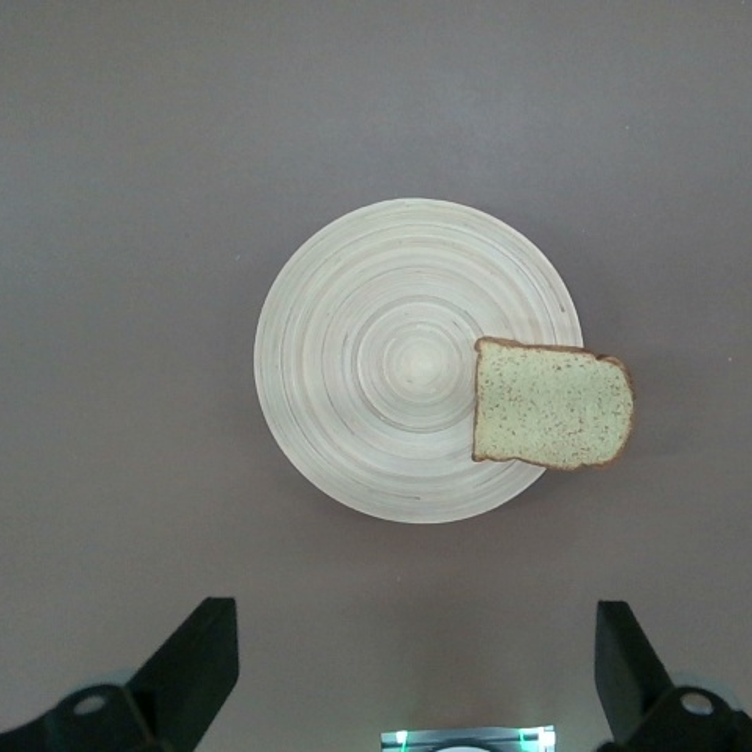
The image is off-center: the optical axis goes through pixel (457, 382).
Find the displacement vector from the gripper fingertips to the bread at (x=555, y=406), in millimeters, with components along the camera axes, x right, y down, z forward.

(96, -42, 368)

